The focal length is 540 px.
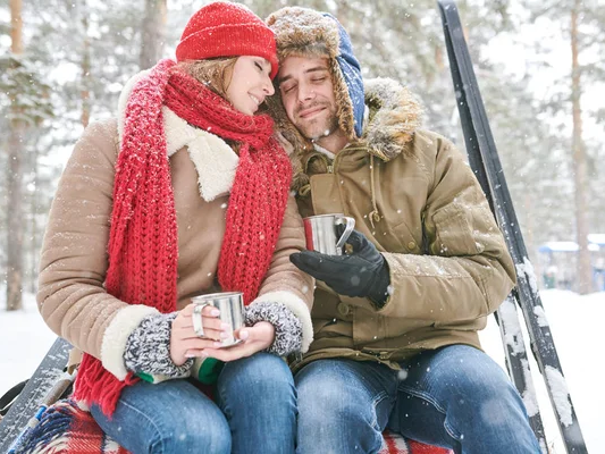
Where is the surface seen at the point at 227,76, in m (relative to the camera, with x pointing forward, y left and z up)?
(2.18, 0.30, 0.60)

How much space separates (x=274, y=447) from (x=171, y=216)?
821 millimetres

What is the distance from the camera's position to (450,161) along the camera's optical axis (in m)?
2.33

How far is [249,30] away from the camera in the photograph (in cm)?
219

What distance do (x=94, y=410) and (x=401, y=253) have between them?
4.09 ft

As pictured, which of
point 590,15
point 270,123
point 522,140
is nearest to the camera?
point 270,123

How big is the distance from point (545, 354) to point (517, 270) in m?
0.36

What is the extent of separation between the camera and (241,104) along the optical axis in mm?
2169

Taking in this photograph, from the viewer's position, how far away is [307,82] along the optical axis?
7.86ft

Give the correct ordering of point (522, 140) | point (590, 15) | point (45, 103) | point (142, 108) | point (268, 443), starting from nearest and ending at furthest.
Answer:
point (268, 443) → point (142, 108) → point (45, 103) → point (590, 15) → point (522, 140)

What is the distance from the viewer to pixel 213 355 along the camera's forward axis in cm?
163

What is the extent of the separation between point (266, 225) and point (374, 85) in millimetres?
1005

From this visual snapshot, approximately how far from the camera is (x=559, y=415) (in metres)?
2.06

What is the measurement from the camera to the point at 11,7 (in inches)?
412

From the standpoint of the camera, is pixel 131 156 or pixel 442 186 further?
pixel 442 186

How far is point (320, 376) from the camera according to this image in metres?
1.85

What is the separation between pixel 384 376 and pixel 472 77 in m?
1.46

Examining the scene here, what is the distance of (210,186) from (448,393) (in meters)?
1.09

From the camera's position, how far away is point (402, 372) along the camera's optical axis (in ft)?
6.83

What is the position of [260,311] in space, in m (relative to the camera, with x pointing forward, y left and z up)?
(1.82, 0.14, -0.28)

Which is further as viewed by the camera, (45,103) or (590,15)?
(590,15)

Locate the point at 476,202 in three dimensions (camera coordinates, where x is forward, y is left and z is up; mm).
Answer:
(2234, -716, 101)

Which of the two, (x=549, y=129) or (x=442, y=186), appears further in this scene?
(x=549, y=129)
